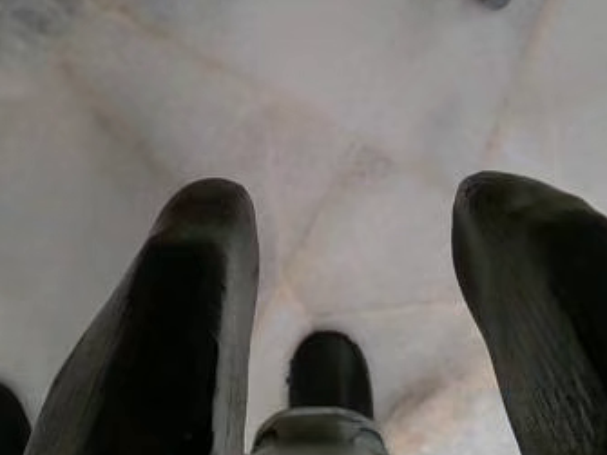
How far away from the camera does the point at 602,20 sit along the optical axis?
67.1cm

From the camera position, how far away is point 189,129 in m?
0.69

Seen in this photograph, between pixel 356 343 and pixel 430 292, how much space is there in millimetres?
79

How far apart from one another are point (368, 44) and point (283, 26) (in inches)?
3.30

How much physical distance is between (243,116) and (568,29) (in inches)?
12.35

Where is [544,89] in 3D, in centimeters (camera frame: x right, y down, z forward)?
(22.1, -12.6, 66.9)

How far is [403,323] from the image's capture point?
65.8cm

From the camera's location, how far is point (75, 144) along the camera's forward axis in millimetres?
691

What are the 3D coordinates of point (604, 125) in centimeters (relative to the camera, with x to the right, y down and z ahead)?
(27.2, -9.2, 66.4)

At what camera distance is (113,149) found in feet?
2.26

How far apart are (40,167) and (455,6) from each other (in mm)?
425

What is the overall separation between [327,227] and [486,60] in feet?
0.70

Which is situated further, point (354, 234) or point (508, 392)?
point (354, 234)

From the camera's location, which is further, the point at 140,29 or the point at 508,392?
the point at 140,29

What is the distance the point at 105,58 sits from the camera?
697 mm

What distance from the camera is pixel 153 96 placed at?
0.69m

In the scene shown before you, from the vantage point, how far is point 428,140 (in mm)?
671

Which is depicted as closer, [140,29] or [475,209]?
[475,209]

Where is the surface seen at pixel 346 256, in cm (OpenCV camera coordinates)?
(3.9, 2.6, 66.7)

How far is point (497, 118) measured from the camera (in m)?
0.67

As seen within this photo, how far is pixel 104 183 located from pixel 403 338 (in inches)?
12.17
